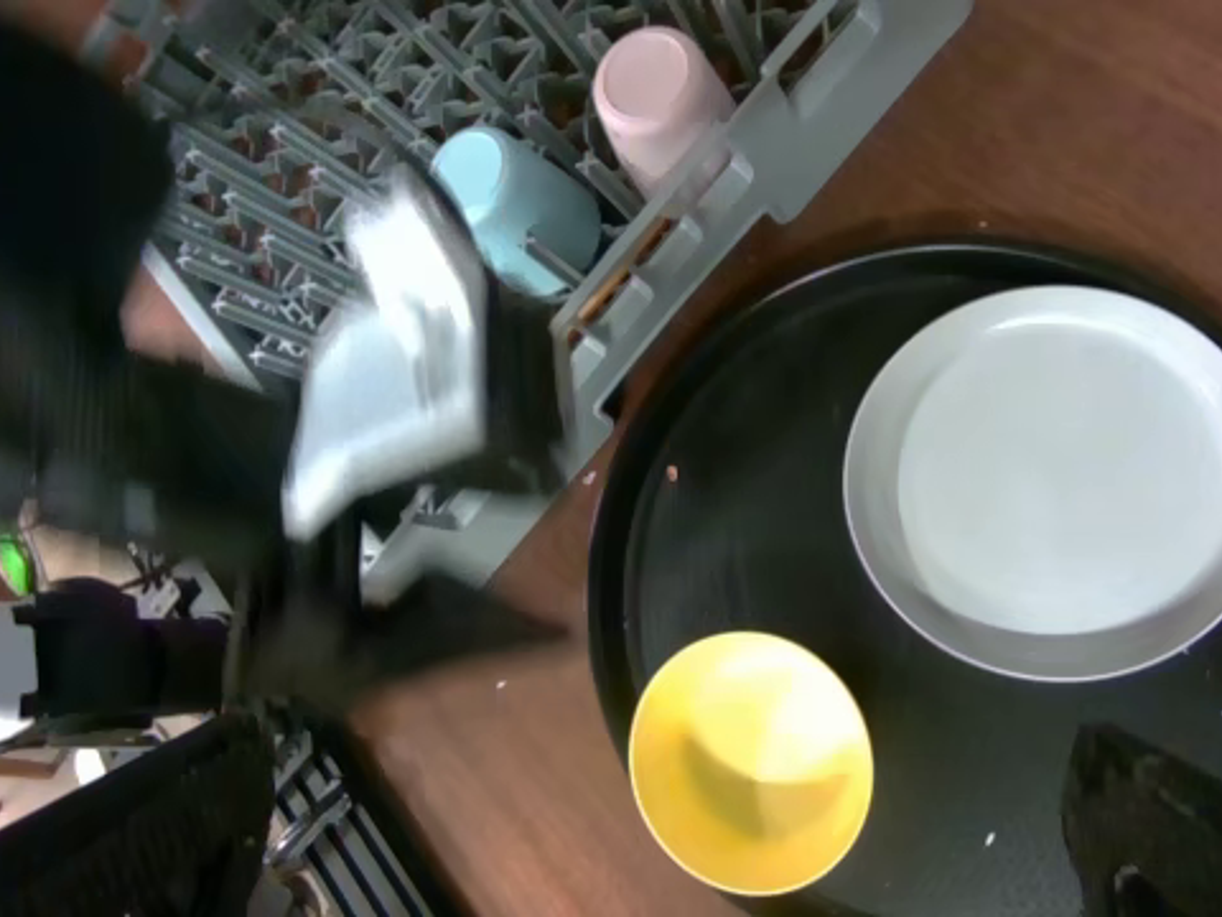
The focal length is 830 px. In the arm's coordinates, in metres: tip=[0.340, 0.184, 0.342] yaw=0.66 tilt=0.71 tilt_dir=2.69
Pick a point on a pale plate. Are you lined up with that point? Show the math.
Pale plate: at (1062, 462)
Where the gripper would land if it went straight down: (914, 652)
Offset right in the image ≈ 0.075 m
Offset up in the image ≈ 0.092 m
Image right, in the arm's axes = (cos(yaw), sin(yaw)) = (cos(0.66), sin(0.66)) = (0.790, 0.613)
Image up, in the arm's axes = (-sin(yaw), cos(yaw)) = (-0.613, 0.790)
Move = offset right · image right + offset up · image up = 0.075 · (0.790, 0.613) + 0.092 · (-0.613, 0.790) = (0.003, 0.119) m
Goal = tip + move = (0.340, 0.184) + (0.003, 0.119) = (0.343, 0.303) m
Length of the move = √(0.003² + 0.119²) = 0.119 m
Lined up (within 0.02 m)? 0.119 ≥ 0.02, so no
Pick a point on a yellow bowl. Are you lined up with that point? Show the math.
Yellow bowl: at (752, 752)
Where the gripper would land if it went straight down: (914, 652)
Offset right in the image ≈ -0.085 m
Offset up in the image ≈ -0.052 m
Image right, in the arm's axes = (cos(yaw), sin(yaw)) = (cos(0.66), sin(0.66)) = (0.790, 0.613)
Image up, in the arm's axes = (-sin(yaw), cos(yaw)) = (-0.613, 0.790)
Move = offset right · image right + offset up · image up = -0.085 · (0.790, 0.613) + (-0.052) · (-0.613, 0.790) = (-0.035, -0.093) m
Goal = tip + move = (0.340, 0.184) + (-0.035, -0.093) = (0.305, 0.091) m
Length of the move = √((-0.035)² + (-0.093)²) = 0.099 m
Lined up (within 0.02 m)? 0.099 ≥ 0.02, so no
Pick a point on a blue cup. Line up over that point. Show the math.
Blue cup: at (520, 199)
Where the gripper would land if it went straight down: (914, 652)
Offset right in the image ≈ -0.179 m
Offset up in the image ≈ 0.233 m
Image right, in the arm's axes = (cos(yaw), sin(yaw)) = (cos(0.66), sin(0.66)) = (0.790, 0.613)
Image up, in the arm's axes = (-sin(yaw), cos(yaw)) = (-0.613, 0.790)
Move = offset right · image right + offset up · image up = -0.179 · (0.790, 0.613) + 0.233 · (-0.613, 0.790) = (-0.284, 0.074) m
Goal = tip + move = (0.340, 0.184) + (-0.284, 0.074) = (0.056, 0.258) m
Length of the move = √((-0.284)² + 0.074²) = 0.293 m
Lined up already (within 0.02 m)? 0.293 ≥ 0.02, so no
